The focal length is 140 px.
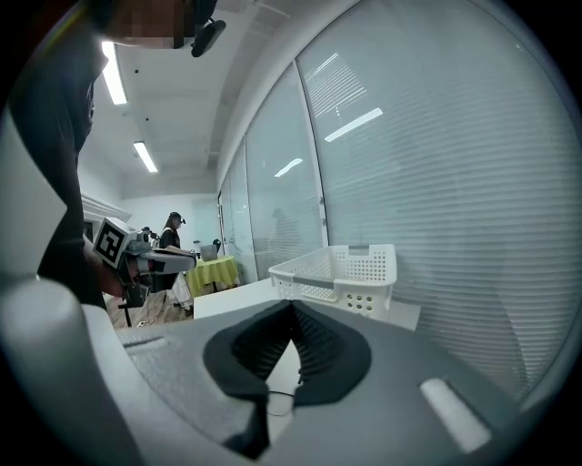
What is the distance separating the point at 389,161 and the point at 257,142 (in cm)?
133.2

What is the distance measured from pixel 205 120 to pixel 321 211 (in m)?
3.319

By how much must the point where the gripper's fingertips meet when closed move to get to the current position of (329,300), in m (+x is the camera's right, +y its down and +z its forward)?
(0.072, 0.067, 0.111)

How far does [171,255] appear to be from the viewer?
20.3 centimetres

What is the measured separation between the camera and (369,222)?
1.640 ft

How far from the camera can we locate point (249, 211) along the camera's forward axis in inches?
64.82

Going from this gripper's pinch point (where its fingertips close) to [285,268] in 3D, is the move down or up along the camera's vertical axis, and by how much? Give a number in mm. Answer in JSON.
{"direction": "down", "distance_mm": 50}

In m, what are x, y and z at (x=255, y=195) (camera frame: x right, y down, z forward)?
(-0.392, -0.391, 1.439)

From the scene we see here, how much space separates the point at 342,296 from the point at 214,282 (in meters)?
2.289

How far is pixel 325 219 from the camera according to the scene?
2.224ft

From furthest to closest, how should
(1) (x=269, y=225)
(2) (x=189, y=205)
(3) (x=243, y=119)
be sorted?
(2) (x=189, y=205)
(3) (x=243, y=119)
(1) (x=269, y=225)

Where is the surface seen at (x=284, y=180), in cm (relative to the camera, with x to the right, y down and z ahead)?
(-5.7, -36.6, 95.7)

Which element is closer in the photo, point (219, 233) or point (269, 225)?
point (269, 225)

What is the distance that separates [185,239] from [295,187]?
407.2 centimetres

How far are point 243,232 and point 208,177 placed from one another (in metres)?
3.157

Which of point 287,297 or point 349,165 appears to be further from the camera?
point 349,165

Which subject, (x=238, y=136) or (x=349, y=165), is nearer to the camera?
(x=349, y=165)

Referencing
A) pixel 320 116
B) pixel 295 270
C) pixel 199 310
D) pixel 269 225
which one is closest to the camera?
pixel 295 270

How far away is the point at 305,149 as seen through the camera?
0.740 meters

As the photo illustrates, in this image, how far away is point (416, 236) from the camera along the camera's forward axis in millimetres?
363

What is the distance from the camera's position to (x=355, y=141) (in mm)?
490

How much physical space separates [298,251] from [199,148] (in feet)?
13.012

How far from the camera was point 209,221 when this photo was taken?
3.759 m

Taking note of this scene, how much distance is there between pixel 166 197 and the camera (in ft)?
10.521

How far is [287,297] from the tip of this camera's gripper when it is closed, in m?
0.202

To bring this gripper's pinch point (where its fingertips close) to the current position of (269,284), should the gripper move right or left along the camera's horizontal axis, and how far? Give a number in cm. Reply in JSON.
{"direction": "left", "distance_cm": 12.9}

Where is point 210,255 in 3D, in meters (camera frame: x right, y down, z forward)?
(-1.422, 0.421, 2.169)
